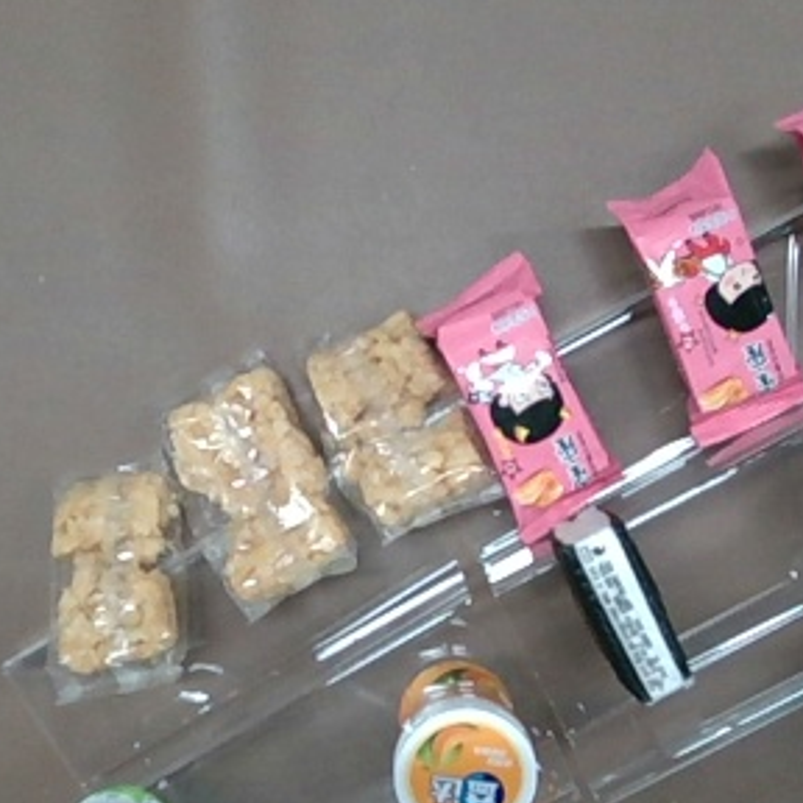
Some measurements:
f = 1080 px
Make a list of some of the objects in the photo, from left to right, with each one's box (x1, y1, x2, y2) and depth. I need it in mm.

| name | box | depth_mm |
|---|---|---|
| clear packaged rice cracker | [47, 466, 187, 703] | 524 |
| clear packaged rice cracker | [165, 357, 357, 619] | 525 |
| clear packaged rice cracker | [307, 312, 499, 541] | 518 |
| pink snack package | [418, 254, 619, 544] | 490 |
| black rectangular package | [552, 507, 691, 703] | 429 |

